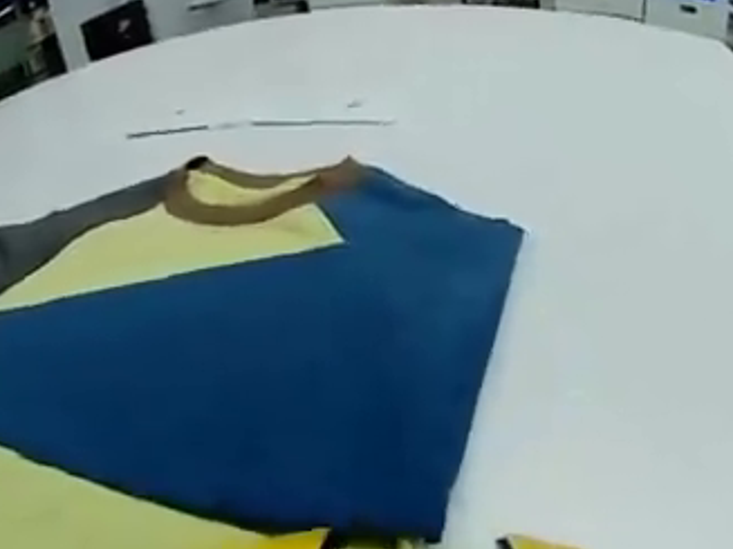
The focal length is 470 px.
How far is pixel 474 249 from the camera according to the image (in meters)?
0.213

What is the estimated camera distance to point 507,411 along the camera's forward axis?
15.4cm

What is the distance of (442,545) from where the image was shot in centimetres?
12.1

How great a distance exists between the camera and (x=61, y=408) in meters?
0.175

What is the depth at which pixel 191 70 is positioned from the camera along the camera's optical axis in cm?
64.3

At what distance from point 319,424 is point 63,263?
0.224 m

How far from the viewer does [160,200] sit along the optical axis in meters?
0.302

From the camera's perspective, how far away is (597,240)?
0.218m

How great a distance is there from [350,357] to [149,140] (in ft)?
1.210

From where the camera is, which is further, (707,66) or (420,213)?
(707,66)

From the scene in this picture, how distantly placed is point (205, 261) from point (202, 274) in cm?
1.1

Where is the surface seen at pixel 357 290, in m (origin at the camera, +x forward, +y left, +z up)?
(0.204, 0.004, -0.007)

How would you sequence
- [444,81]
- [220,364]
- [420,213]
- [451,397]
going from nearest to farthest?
[451,397] → [220,364] → [420,213] → [444,81]

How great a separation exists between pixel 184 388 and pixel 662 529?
179 mm

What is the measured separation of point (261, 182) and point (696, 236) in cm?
26.2

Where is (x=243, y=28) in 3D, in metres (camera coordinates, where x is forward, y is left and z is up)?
(0.894, 0.270, 0.531)

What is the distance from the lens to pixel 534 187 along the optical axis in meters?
0.261

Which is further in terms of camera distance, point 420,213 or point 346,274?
point 420,213

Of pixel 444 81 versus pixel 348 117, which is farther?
pixel 444 81

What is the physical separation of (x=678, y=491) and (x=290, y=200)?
238mm

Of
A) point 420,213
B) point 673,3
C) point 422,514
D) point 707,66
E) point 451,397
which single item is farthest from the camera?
point 673,3

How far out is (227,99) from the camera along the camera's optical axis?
474 millimetres

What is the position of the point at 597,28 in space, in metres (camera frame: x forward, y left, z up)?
(0.624, -0.359, 0.409)
